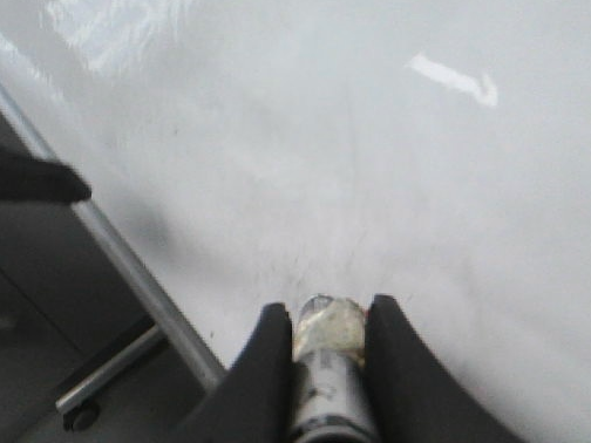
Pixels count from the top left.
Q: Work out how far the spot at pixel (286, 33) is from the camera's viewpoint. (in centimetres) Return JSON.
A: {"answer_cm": 27.8}
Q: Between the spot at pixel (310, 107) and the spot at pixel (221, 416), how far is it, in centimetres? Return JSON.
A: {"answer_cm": 21.1}
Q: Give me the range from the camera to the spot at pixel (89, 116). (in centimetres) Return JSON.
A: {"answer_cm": 44.0}
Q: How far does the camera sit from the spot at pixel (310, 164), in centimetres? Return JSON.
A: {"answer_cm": 27.3}
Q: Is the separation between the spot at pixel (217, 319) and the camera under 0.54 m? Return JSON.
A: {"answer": true}
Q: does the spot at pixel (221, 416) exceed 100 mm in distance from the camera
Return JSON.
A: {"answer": false}
